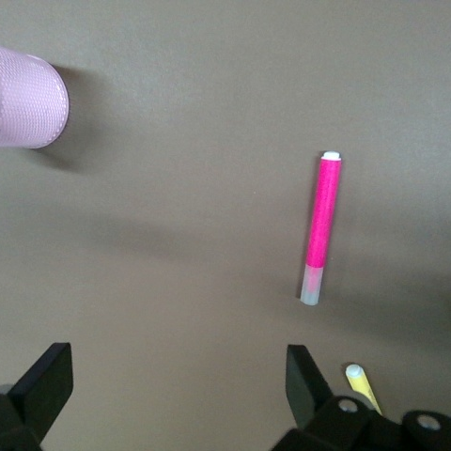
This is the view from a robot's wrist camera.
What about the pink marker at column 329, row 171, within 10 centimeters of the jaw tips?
no
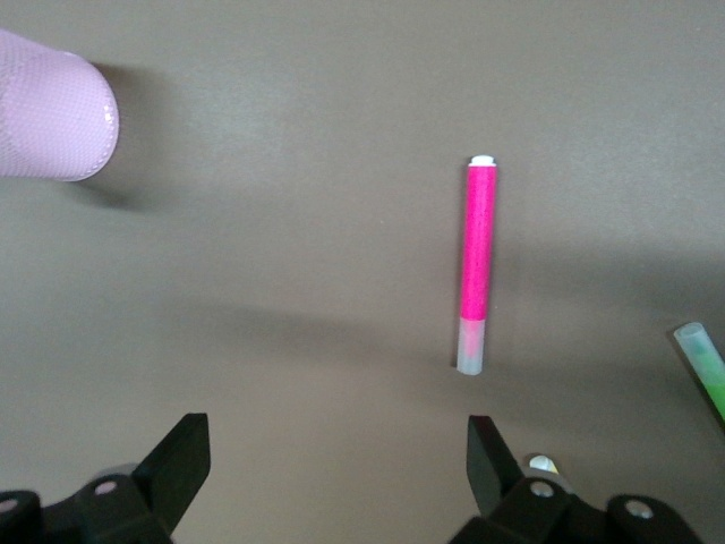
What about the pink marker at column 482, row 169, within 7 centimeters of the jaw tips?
no
